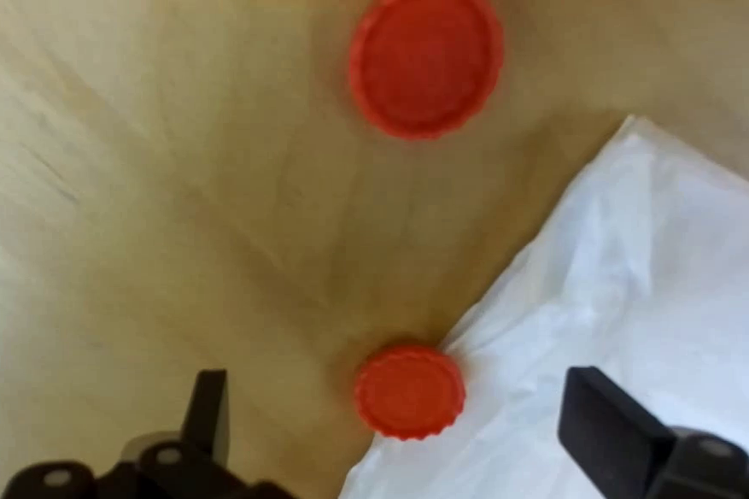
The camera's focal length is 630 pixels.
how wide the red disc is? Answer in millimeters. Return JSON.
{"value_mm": 33}
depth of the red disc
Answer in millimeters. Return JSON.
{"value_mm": 183}
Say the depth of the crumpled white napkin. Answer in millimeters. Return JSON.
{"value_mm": 171}
